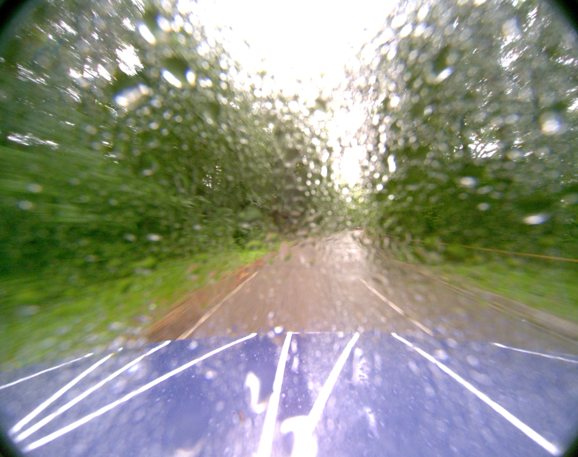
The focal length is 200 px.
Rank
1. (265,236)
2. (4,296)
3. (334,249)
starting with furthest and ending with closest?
(265,236), (334,249), (4,296)

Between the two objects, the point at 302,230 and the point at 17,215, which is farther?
the point at 302,230

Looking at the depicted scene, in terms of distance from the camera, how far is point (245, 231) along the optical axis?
14.8 meters

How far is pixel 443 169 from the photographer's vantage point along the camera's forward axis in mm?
17243

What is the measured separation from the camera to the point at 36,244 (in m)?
3.90

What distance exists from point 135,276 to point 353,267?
762 cm

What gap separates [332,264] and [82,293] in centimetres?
794

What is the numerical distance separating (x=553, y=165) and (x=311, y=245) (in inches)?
939

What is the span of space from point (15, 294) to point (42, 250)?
153cm

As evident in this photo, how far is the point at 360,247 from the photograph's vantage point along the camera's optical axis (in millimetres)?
15587

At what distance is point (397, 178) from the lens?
1936 centimetres

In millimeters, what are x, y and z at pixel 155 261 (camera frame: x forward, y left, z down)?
(7121, 4715, 1072)

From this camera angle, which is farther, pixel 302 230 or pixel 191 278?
pixel 302 230

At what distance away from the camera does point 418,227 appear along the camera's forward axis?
19451mm

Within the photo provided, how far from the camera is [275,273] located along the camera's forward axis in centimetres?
781

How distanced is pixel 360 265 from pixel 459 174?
1639 centimetres

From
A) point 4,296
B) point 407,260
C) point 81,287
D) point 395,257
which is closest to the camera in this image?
point 4,296

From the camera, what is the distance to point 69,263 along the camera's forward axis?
4592 mm

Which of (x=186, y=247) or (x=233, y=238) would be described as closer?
(x=186, y=247)

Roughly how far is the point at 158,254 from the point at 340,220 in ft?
226

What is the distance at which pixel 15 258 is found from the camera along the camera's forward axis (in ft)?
13.8

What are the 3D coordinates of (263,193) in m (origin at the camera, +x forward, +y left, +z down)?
(23.07, 3.07, -4.27)

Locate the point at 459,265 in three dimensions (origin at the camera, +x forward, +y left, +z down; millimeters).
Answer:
(8005, -6663, 1354)
